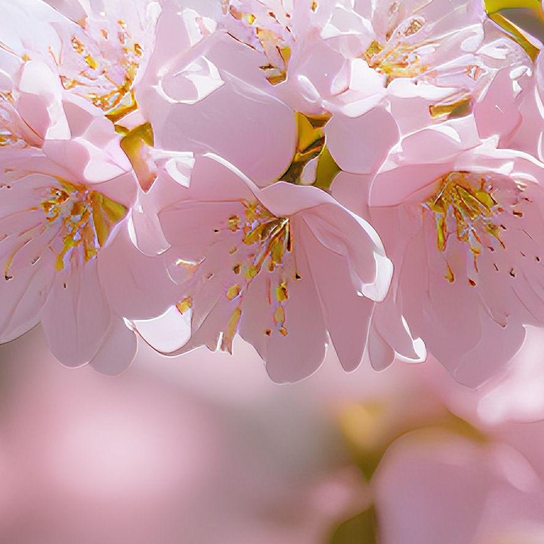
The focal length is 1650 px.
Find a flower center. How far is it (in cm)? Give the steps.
Pixel: (259, 265)
Opposite edges: (261, 204), (264, 335)
Size in the image = sqrt((264 - 261)^2 + (335 - 204)^2) = 131 px
Actual size: about 1.8 cm
Depth = focal length * actual size / size in the image = 1650 * 1.8 / 131 = 22.7 cm
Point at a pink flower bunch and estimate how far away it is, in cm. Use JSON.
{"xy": [316, 145], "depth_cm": 22.7}
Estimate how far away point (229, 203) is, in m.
0.221
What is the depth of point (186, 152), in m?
0.218
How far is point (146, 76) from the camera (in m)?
0.227
